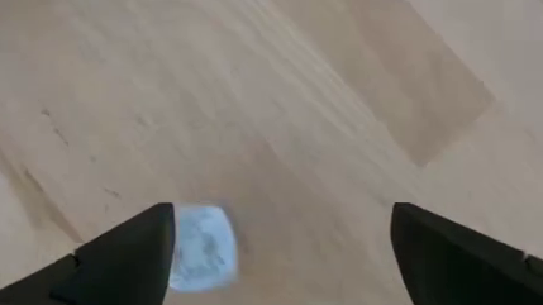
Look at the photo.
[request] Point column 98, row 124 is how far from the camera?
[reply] 18.5 centimetres
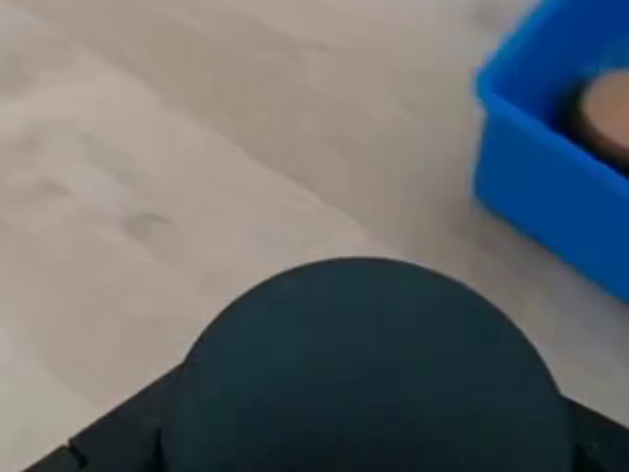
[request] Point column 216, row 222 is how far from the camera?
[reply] 21.3 centimetres
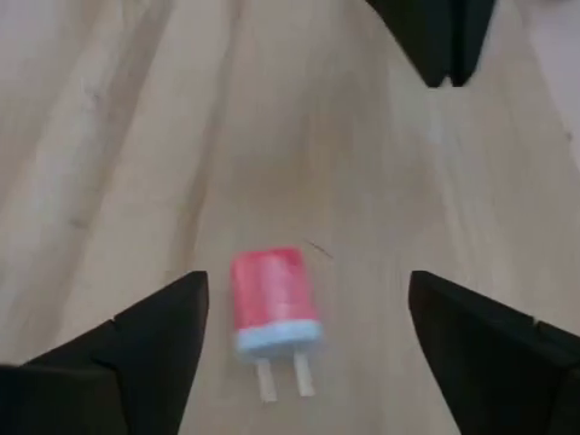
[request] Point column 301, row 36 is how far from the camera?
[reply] 24.7 centimetres
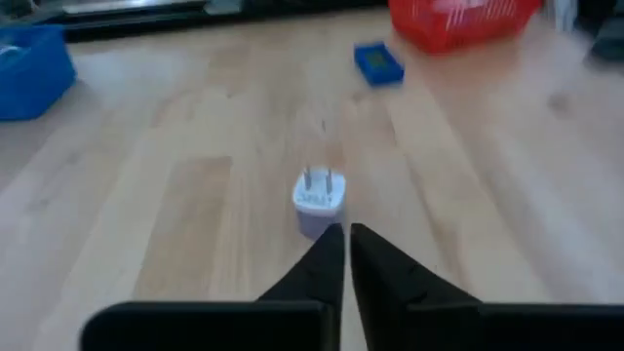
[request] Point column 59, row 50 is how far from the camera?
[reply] 35.1 centimetres
